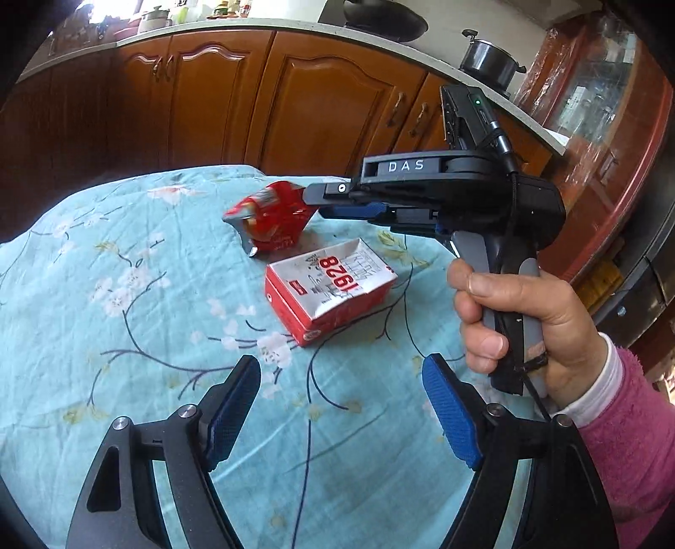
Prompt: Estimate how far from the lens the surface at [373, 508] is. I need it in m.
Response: 0.100 m.

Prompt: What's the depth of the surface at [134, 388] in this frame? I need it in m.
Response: 0.104 m.

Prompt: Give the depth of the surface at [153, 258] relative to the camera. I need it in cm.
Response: 16.4 cm.

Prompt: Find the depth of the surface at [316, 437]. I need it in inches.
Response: 4.8 in.

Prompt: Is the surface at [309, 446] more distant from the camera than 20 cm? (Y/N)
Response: N.

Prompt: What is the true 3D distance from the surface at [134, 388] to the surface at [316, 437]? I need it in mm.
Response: 103 mm.

